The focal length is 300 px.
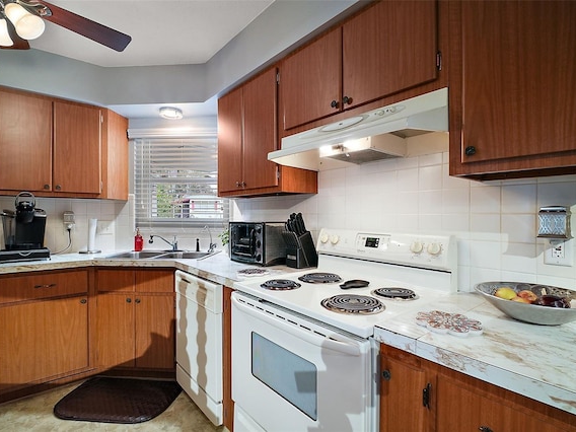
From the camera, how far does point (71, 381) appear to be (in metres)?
2.28

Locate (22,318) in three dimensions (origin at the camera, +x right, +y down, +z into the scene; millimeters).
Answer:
(-1825, 709, 2101)

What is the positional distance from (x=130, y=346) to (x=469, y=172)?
2.52 m

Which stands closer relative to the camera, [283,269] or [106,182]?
[283,269]

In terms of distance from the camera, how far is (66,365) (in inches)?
87.9

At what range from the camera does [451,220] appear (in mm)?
1365

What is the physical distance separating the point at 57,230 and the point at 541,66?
338 centimetres

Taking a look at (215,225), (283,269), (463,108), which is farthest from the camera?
(215,225)

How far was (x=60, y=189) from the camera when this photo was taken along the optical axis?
8.05ft

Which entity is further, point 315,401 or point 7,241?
point 7,241

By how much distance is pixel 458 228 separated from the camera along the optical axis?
4.40 ft

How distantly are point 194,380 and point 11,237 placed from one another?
1804 mm

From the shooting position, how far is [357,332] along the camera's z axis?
95 centimetres

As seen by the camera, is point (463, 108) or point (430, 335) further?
point (463, 108)

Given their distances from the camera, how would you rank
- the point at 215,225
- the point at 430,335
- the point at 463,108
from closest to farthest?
the point at 430,335, the point at 463,108, the point at 215,225

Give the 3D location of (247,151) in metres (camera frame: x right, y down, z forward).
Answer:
(-0.28, -0.45, 2.09)

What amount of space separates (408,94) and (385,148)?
26cm

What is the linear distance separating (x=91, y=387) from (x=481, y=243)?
8.93ft

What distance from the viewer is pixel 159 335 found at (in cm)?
228

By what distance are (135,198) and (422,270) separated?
2687 millimetres

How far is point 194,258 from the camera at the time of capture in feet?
8.93

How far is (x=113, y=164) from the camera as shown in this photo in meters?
2.73

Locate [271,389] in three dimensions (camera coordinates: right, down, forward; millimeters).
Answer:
(-70, 742, 1275)
